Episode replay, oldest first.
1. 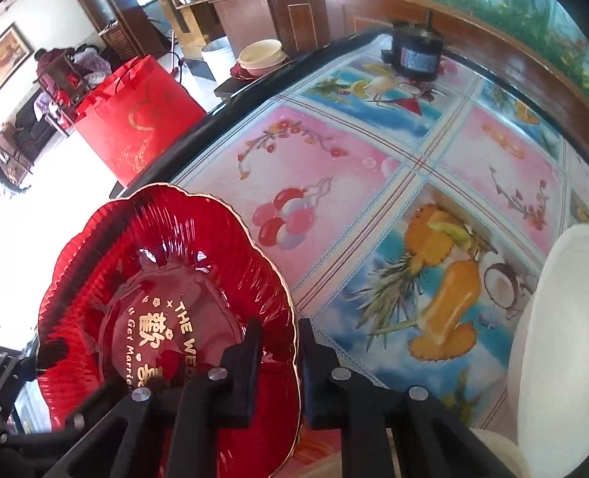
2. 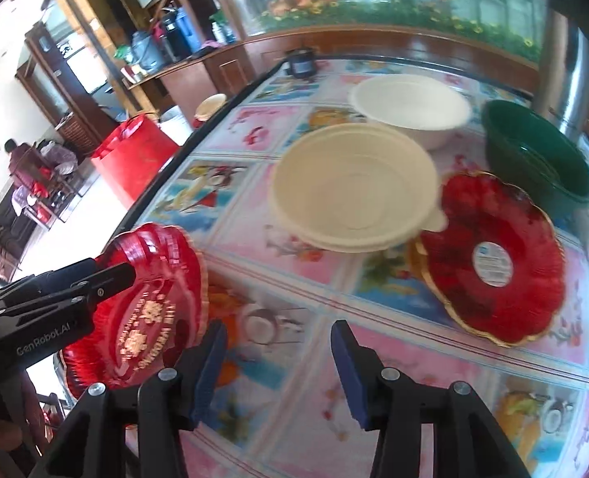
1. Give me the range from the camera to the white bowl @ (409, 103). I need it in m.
0.296 m.
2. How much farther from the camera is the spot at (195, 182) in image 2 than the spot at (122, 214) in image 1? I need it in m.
0.161 m.
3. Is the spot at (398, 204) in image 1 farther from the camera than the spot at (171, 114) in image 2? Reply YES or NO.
NO.
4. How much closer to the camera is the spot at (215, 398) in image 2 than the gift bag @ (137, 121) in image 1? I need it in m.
0.188 m.
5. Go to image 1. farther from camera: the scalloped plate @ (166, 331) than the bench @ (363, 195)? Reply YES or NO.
NO.
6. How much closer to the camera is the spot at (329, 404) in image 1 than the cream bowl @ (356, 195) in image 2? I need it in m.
0.179 m.
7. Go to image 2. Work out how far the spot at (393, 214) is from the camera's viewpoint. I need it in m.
0.220 m.
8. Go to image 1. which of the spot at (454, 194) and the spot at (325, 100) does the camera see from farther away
The spot at (325, 100).
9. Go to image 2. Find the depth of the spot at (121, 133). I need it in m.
0.634 m.
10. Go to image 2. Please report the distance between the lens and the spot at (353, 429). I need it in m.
0.135 m.
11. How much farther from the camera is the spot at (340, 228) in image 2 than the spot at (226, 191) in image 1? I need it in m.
0.046 m.
